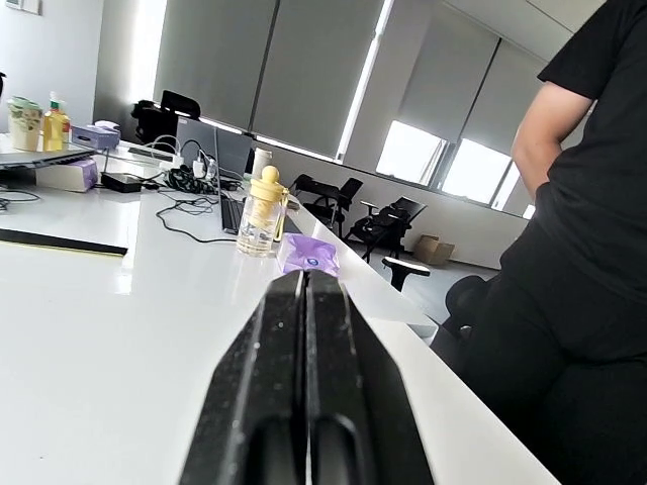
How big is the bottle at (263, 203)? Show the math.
Actual size ≈ 18.1 cm
Edge pixels: (250, 253), (274, 167)
Size in pixels = √((274 - 250)² + (253 - 167)²) = 89 px
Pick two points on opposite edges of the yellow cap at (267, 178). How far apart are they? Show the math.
Actual size ≈ 6.8 cm
Edge pixels: (267, 166), (267, 200)
Size in pixels = 200 - 166 = 34 px
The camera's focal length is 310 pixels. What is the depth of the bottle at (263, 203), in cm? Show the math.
Distance from the camera = focal length · actual size / size in pixels = 310 · 18.1 / 89 = 63.0 cm
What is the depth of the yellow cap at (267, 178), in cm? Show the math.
Distance from the camera = focal length · actual size / size in pixels = 310 · 6.8 / 34 = 62.0 cm
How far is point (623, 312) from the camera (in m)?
0.41
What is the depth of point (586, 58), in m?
0.49
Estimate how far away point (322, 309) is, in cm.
7.0
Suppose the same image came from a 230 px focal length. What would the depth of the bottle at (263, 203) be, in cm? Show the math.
Distance from the camera = focal length · actual size / size in pixels = 230 · 18.1 / 89 = 46.8 cm
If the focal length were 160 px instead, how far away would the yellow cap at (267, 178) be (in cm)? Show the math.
Distance from the camera = focal length · actual size / size in pixels = 160 · 6.8 / 34 = 32.0 cm
